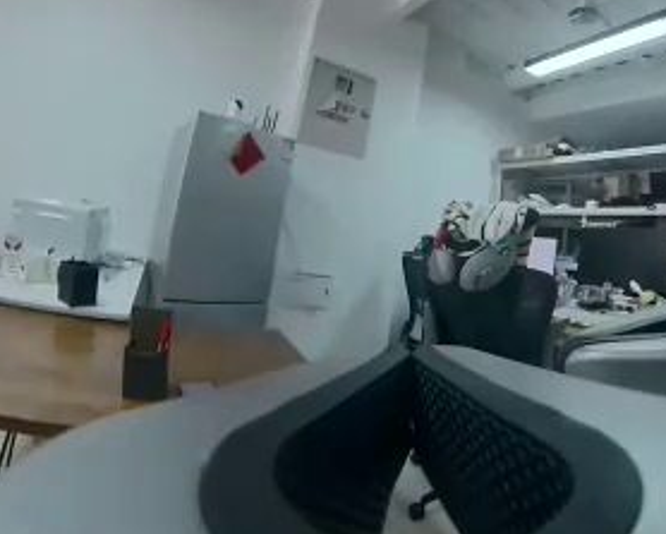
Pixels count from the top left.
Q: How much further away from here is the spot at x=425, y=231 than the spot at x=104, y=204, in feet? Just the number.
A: 3.0
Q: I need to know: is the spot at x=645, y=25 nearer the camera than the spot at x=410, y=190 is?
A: Yes
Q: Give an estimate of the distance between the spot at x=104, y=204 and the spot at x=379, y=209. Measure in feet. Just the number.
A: 5.7
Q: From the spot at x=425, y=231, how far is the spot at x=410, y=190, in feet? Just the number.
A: 1.2
